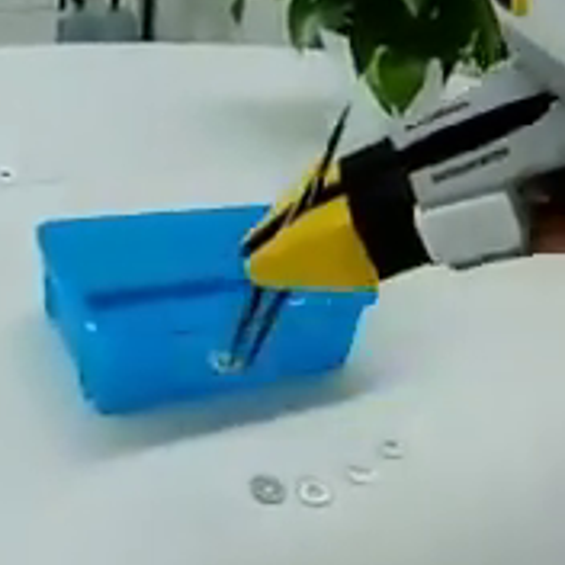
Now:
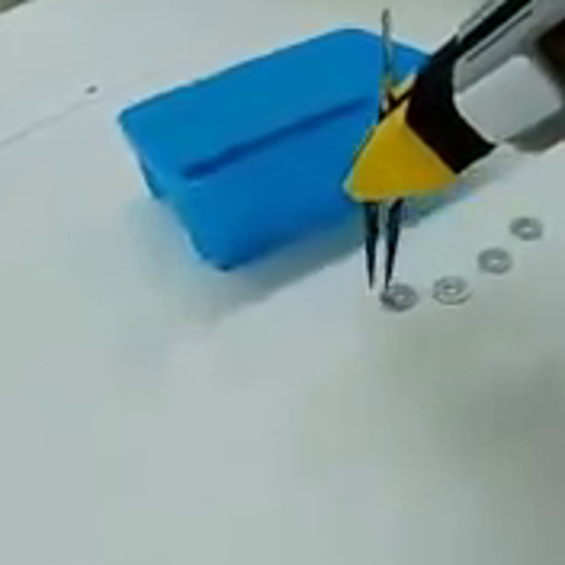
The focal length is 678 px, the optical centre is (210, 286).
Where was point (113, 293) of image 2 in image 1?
out of view
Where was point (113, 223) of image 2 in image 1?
[0, 327]
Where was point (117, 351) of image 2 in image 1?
out of view
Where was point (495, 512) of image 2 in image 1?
out of view
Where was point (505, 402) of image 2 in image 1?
out of view
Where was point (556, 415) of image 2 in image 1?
out of view
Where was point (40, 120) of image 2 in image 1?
out of view
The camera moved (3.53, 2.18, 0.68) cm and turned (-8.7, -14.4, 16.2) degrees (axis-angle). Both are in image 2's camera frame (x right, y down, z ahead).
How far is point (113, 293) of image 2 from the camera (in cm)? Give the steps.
In image 1: out of view, so can't triangulate
Depth by eye ≈ 34.1 cm
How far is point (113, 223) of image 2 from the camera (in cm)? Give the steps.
In image 1: (0, 327)
Lens distortion: too large to triangulate
Depth by eye ≈ 39.5 cm
